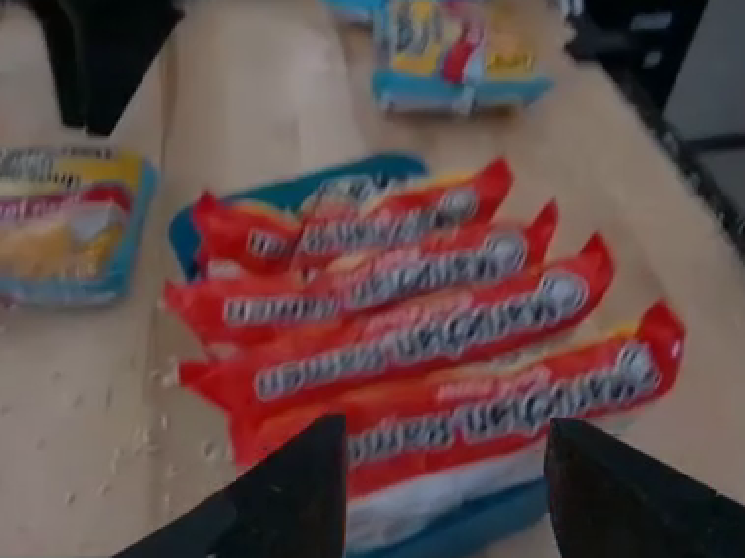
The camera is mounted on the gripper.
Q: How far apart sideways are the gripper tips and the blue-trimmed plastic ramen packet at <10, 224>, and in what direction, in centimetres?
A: That's 21.9 cm to the left.
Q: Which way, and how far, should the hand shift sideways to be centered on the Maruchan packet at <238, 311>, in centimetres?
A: That's 6.3 cm to the left.
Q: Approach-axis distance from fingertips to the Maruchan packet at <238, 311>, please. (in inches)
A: 4.1 in in the pointing direction.
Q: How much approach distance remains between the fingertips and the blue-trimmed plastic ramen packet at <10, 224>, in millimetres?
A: About 242 mm along the axis.
